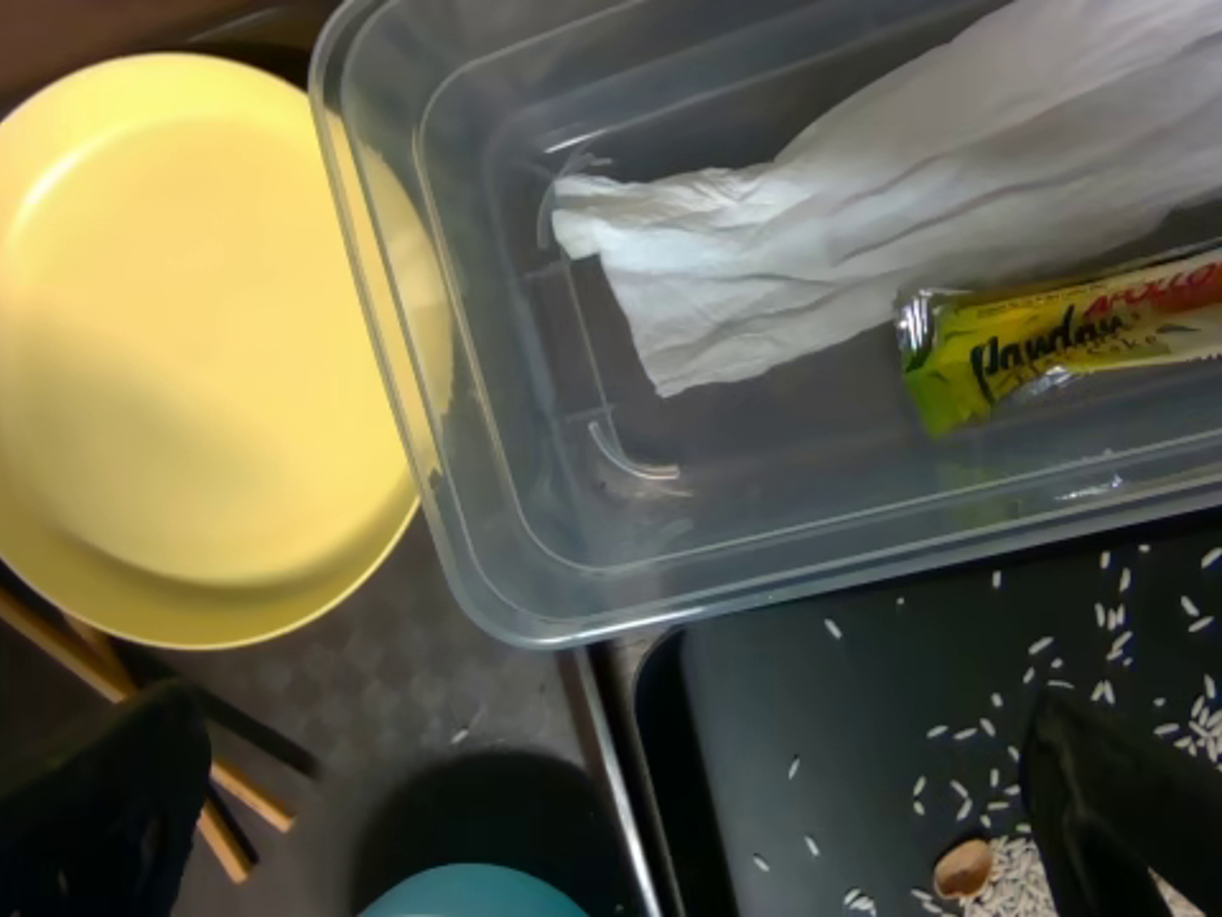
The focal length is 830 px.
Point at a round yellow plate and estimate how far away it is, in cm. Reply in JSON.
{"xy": [166, 441], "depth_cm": 28.1}
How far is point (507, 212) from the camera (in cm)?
24.9
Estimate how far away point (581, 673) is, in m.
0.266
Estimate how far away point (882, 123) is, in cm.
21.5
